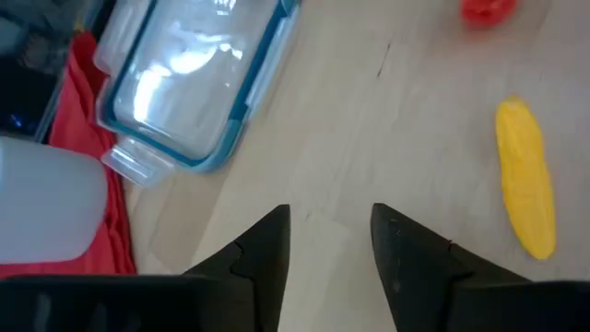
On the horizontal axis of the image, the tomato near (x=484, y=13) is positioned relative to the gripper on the right.
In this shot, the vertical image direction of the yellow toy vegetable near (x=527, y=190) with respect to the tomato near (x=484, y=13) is down.
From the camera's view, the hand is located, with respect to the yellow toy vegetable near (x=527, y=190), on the left.
